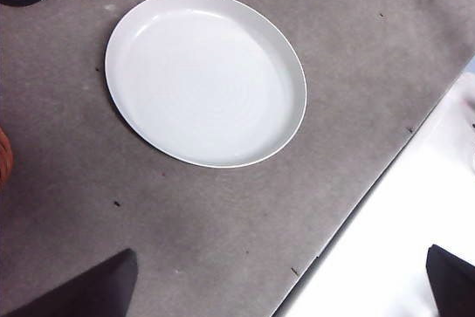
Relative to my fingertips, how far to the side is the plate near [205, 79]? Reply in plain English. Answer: Should be 0.076 m left.
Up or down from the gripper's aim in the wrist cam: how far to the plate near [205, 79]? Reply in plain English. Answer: 0.012 m up relative to the gripper axis.
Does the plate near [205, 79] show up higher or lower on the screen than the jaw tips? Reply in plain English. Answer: The plate near [205, 79] is higher in the photo.
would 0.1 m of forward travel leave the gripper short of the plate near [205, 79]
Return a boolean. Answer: true
